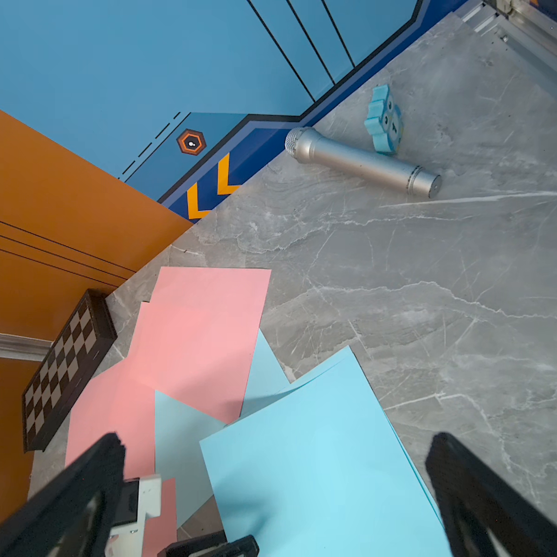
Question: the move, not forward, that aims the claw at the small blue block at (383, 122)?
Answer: Right by 4.8 inches, then up by 2.8 inches.

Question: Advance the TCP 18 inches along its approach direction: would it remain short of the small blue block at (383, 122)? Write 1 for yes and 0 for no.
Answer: 0

